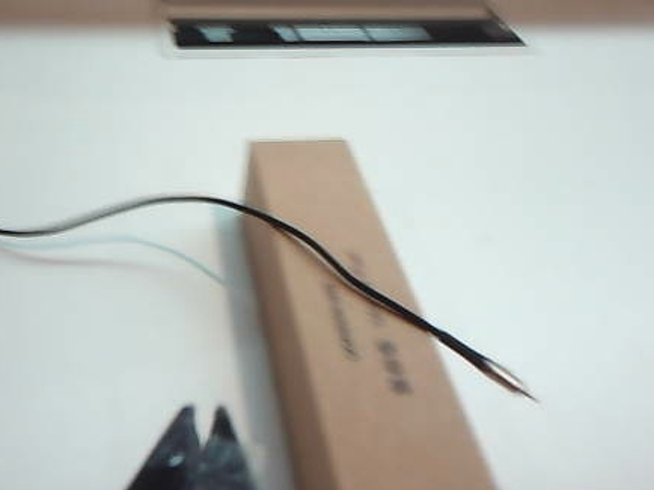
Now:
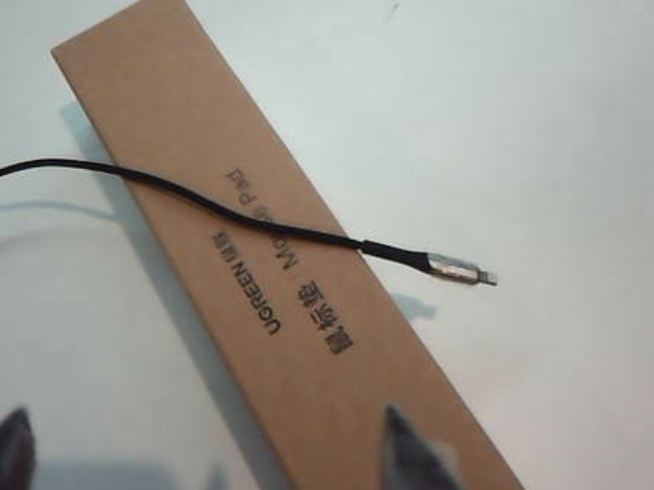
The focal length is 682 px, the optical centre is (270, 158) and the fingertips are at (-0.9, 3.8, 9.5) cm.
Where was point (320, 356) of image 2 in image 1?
[383, 390]
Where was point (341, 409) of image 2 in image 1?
[388, 429]
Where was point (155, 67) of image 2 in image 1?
[319, 176]
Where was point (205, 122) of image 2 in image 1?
[343, 218]
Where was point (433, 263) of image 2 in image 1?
[488, 363]
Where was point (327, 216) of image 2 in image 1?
[416, 307]
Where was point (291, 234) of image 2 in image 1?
[385, 305]
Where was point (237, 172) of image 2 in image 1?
[357, 255]
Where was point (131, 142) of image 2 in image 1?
[286, 208]
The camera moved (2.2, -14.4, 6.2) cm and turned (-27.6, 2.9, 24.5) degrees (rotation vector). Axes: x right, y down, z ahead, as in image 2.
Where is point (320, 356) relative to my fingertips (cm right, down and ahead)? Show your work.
In image 1: (383, 390)
Lens distortion: small
Without the rotation = (383, 390) rotated by (27.6, -2.9, -24.5) degrees = (360, 3)
Shift in y = 3 - 356 = -353 px
Pixels from centre = 3 - 158 = -155 px
Depth = (focal length * move down - pixels from centre * move ahead) / shift = (682 * (-14.4) - (-155) * 6.2) / (-353) = (-9820.8 - (-961)) / (-353) = -8859.8 / (-353) = 25.1 cm
Right of the camera = (x - centre x) * depth / focal length = (320 - 270) * 25.1 / 682 = 1.8 cm
Down from the camera = (y - centre y) * depth / focal length = (356 - 158) * 25.1 / 682 = 7.3 cm
From the fingertips = (right, down, depth) - fingertips = (1.8, 7.3, 25.1) - (-0.9, 3.8, 9.5) = (2.7, 3.5, 15.6) cm
Is that point where the fingertips would close? no
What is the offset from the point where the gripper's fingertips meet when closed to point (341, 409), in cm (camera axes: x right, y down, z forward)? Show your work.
In image 1: (388, 429)
Lens distortion: small
Without the rotation = (388, 429) rotated by (27.6, -2.9, -24.5) degrees = (376, 35)
Shift in y = 35 - 409 = -374 px
Pixels from centre = 35 - 158 = -123 px
Depth = (focal length * move down - pixels from centre * move ahead) / shift = (682 * (-14.4) - (-123) * 6.2) / (-374) = (-9820.8 - (-762.6)) / (-374) = -9058.2 / (-374) = 24.2 cm
Right of the camera = (x - centre x) * depth / focal length = (341 - 270) * 24.2 / 682 = 2.5 cm
Down from the camera = (y - centre y) * depth / focal length = (409 - 158) * 24.2 / 682 = 8.9 cm
From the fingertips = (right, down, depth) - fingertips = (2.5, 8.9, 24.2) - (-0.9, 3.8, 9.5) = (3.4, 5.1, 14.7) cm
Is that point where the fingertips would close? no
